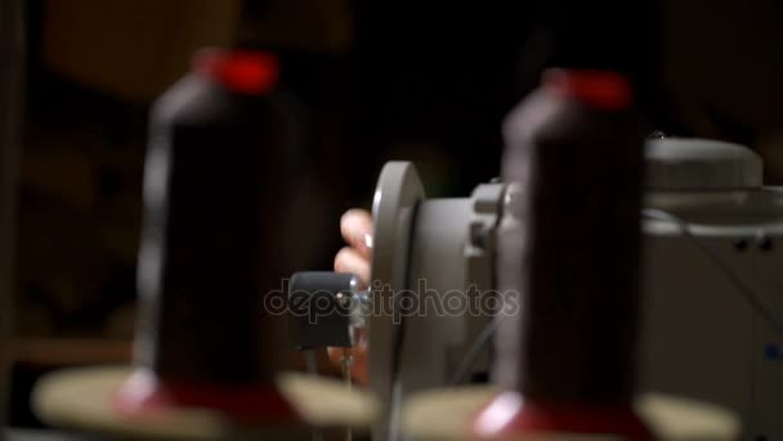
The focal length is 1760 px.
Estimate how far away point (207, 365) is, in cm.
79.9
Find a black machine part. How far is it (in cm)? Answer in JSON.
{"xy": [323, 308], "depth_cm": 119.1}
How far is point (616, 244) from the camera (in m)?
0.811
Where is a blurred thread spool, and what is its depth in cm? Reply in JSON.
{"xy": [215, 241], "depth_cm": 79.7}
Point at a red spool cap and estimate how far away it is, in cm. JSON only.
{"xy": [202, 397], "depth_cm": 79.6}
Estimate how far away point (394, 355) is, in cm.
123.2
